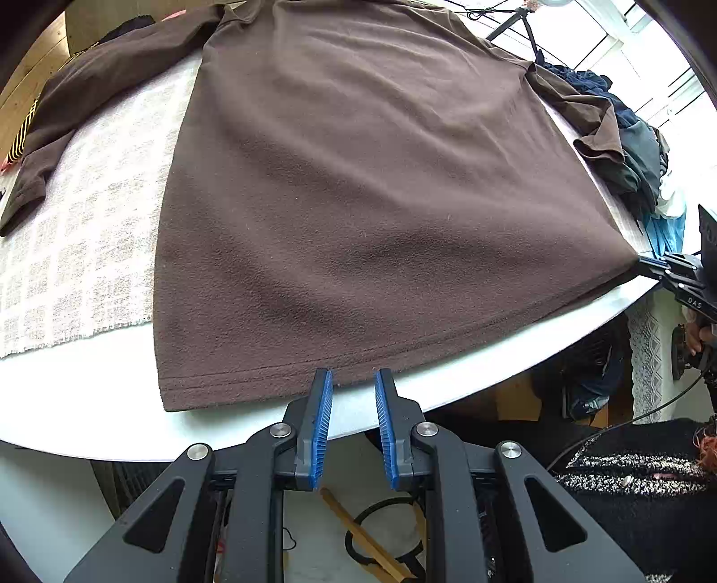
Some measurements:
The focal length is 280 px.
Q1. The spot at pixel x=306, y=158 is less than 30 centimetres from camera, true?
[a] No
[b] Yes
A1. [b] Yes

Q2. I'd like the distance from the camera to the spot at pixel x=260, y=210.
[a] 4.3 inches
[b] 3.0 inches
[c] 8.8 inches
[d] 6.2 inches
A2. [d] 6.2 inches

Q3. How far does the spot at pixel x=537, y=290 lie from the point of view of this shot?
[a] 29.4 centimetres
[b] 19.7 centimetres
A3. [b] 19.7 centimetres

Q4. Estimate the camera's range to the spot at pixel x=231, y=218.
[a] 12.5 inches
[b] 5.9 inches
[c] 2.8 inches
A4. [b] 5.9 inches

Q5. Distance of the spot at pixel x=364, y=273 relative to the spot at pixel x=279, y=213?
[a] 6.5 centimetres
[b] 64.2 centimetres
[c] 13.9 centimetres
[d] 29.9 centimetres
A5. [a] 6.5 centimetres

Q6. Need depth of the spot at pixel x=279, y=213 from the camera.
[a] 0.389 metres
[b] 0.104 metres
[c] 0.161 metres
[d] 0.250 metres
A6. [c] 0.161 metres

